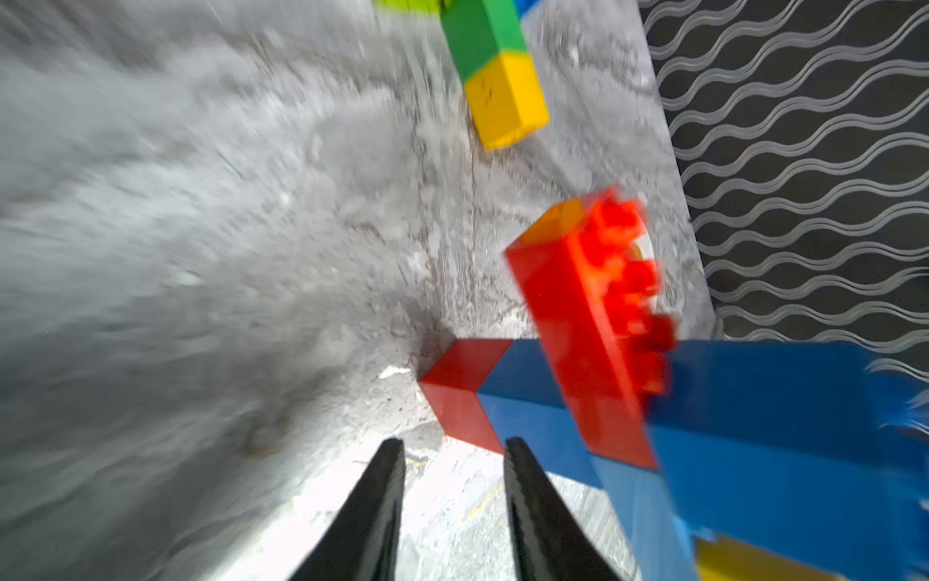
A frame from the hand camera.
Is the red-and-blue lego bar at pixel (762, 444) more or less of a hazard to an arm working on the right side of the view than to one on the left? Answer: more
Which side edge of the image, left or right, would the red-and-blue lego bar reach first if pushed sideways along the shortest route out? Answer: right
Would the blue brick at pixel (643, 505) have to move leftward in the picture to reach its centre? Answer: yes
